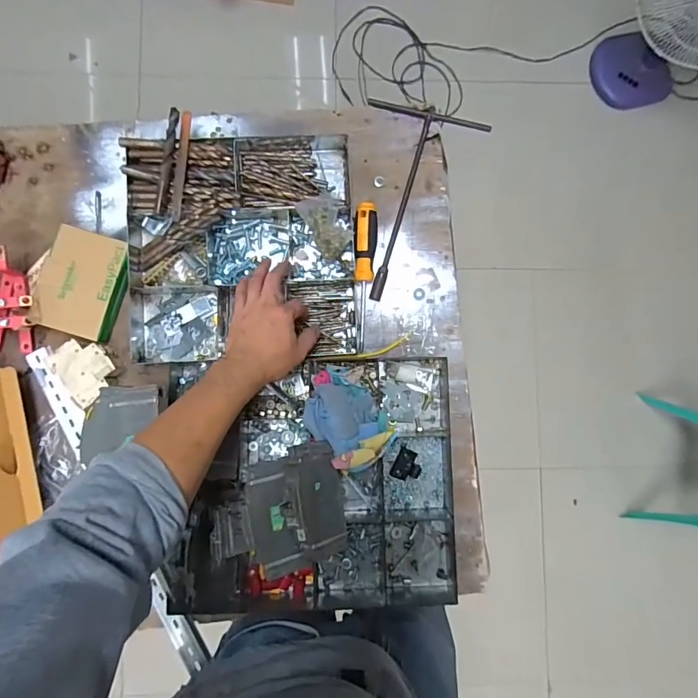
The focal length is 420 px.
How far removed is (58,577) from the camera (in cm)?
24.5

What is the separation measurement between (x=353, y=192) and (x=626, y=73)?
1.194m

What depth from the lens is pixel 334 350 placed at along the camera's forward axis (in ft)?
1.926

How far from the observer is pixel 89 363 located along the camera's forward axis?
55.5 cm

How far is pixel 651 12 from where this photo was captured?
1040 mm

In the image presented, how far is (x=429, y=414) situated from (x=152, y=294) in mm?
419

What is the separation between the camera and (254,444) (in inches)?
22.73

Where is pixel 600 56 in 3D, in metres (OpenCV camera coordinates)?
(0.750, -0.871, 1.257)

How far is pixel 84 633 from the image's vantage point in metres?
0.219

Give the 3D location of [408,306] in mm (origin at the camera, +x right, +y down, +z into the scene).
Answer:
(85, -60, 600)

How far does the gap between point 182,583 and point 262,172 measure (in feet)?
1.757

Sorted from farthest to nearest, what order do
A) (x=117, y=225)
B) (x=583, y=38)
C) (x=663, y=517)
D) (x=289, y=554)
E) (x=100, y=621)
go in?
(x=583, y=38) > (x=663, y=517) > (x=117, y=225) > (x=289, y=554) > (x=100, y=621)

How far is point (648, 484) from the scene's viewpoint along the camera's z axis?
127.3cm

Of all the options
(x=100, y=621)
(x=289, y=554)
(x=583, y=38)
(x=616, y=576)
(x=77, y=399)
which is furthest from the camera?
(x=616, y=576)

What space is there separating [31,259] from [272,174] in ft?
1.170

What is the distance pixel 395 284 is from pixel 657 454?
1140mm

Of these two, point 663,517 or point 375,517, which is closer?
point 375,517

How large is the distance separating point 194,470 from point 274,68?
1452mm

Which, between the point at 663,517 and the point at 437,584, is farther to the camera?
the point at 663,517

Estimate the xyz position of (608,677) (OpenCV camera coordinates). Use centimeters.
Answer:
(106.7, 134.8, 173.2)

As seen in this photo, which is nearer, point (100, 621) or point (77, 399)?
point (100, 621)

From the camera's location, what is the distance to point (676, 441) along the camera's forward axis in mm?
1224

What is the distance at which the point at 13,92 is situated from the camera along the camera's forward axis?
160.8 cm
